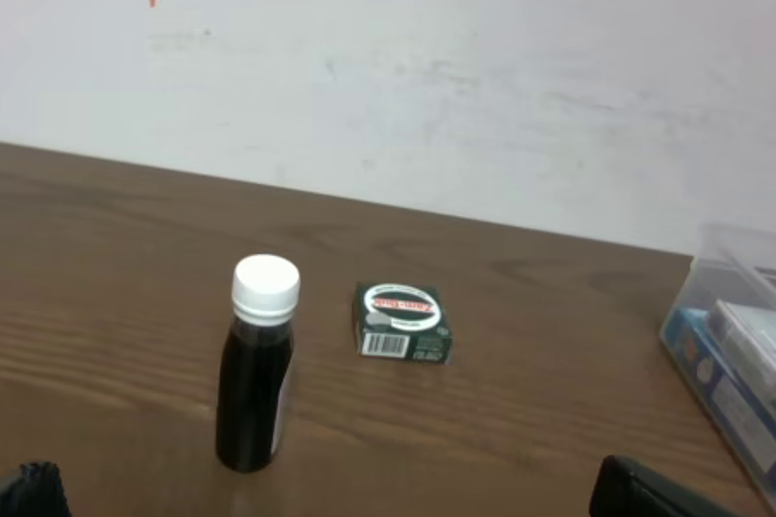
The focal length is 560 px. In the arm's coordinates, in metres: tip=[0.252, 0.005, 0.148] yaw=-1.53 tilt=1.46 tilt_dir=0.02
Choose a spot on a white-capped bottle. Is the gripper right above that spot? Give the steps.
White-capped bottle: pixel (258, 385)
Where the gripper would land: below the picture
Gap right in the picture ≈ -0.009 m
Gap up in the picture ≈ 0.136 m
Picture right, in the arm's axes = (cos(yaw), sin(yaw)) = (cos(-1.53), sin(-1.53)) = (0.041, -0.999)
Picture up, in the arm's axes = (-sin(yaw), cos(yaw)) = (0.999, 0.041)
Move = gap right × picture right + gap up × picture up = -0.009 × (0.041, -0.999) + 0.136 × (0.999, 0.041) = (0.135, 0.015) m
Goal = tip + move = (0.252, 0.005) + (0.135, 0.015) = (0.387, 0.020) m
Length of the move = √(0.135² + 0.015²) = 0.136 m
Lined up (within 0.02 m)? 0.136 ≥ 0.02, so no
